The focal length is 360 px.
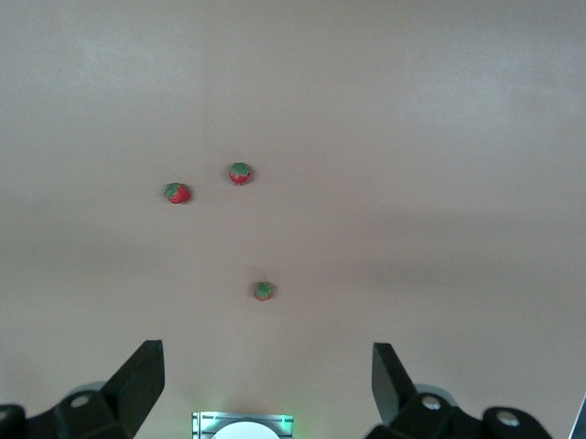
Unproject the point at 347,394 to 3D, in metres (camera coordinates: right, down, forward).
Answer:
(0.100, 0.335, 0.680)

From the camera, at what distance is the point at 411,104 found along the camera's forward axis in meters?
0.538

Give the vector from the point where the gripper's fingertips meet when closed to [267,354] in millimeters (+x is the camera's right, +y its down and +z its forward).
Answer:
(-40, 186, 487)

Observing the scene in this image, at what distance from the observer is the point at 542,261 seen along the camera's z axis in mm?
613

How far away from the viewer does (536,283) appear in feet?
2.047

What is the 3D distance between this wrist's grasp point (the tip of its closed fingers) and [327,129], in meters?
0.438

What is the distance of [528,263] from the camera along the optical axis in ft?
2.010

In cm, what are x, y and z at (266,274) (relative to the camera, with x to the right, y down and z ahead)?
(-4.9, 9.3, 60.9)

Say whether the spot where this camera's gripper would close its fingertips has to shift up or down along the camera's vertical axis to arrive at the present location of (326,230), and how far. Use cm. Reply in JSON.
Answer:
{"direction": "up", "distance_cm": 4.3}

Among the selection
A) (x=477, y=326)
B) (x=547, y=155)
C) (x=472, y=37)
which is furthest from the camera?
(x=477, y=326)

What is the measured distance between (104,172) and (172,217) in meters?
0.124

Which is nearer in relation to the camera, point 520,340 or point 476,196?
point 476,196

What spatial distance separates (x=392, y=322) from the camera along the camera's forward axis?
638 millimetres

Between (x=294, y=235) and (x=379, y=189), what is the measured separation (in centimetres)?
15.8

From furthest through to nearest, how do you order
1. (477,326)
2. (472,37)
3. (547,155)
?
(477,326)
(547,155)
(472,37)

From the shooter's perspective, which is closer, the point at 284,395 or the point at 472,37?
the point at 472,37

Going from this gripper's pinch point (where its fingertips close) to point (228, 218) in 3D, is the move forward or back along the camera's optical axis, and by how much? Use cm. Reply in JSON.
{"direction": "forward", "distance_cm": 41.9}

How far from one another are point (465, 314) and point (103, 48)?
73.0 centimetres

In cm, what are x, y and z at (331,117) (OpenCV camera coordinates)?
(5.6, -15.9, 54.3)

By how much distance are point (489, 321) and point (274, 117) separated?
526 mm

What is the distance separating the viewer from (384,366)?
0.421 feet

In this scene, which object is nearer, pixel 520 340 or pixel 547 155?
pixel 547 155

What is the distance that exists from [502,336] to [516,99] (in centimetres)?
41.9

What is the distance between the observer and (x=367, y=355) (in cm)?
65.6

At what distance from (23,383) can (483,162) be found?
90.4 centimetres

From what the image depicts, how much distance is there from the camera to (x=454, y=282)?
0.619 metres

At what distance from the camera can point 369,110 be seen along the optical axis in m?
0.539
